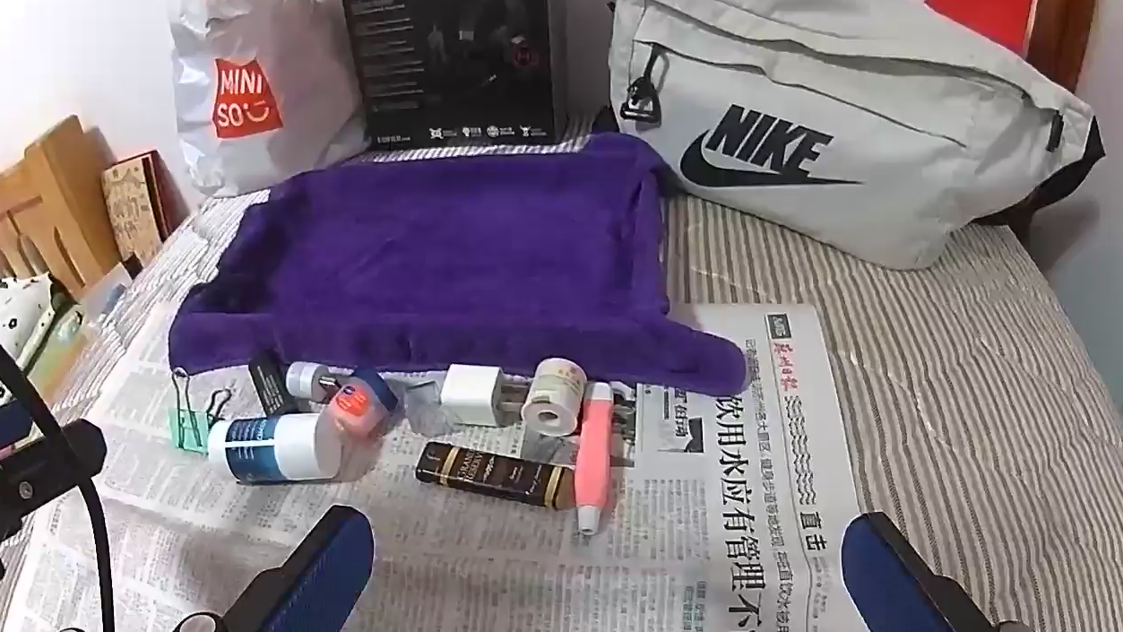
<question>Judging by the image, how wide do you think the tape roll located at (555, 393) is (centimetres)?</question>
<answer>3 centimetres</answer>
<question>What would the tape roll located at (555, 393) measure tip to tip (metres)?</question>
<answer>0.04 metres</answer>
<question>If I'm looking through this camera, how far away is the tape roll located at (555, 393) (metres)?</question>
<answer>0.28 metres</answer>
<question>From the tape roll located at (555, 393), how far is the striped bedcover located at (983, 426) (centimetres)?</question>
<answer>26 centimetres</answer>
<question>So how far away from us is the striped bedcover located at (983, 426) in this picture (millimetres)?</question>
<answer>288 millimetres</answer>
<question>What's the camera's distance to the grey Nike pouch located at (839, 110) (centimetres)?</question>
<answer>34 centimetres</answer>
